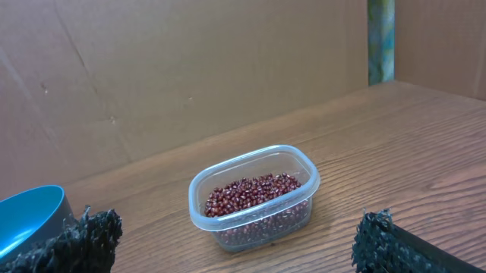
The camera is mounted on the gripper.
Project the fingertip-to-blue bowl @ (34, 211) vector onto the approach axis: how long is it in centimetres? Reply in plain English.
Roughly 21.7 centimeters.
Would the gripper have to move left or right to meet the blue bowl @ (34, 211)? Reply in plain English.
I'm going with left.
